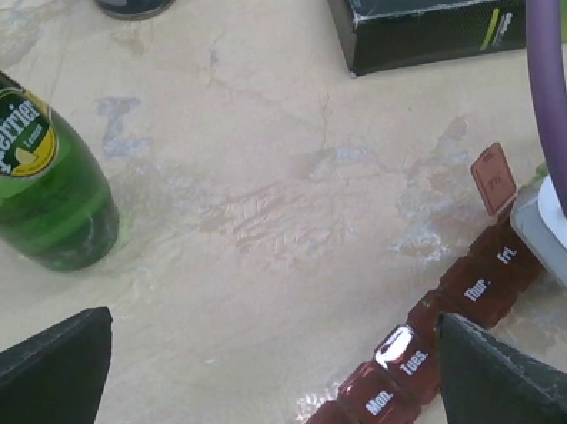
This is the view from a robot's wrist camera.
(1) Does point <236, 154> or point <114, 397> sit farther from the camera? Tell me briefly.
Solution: Seen from the camera, of point <236, 154> and point <114, 397> the further one is point <236, 154>.
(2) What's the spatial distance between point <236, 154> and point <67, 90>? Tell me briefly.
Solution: Taking depth into account, point <236, 154> and point <67, 90> are 14.2 centimetres apart.
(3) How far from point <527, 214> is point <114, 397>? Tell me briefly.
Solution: The distance from point <114, 397> to point <527, 214> is 24.1 centimetres.
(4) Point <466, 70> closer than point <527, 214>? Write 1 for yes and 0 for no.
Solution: 0
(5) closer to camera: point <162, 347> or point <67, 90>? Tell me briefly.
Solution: Measured from the camera, the closer of point <162, 347> and point <67, 90> is point <162, 347>.
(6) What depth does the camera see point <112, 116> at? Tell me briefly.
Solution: Point <112, 116> lies at roughly 40.9 centimetres from the camera.
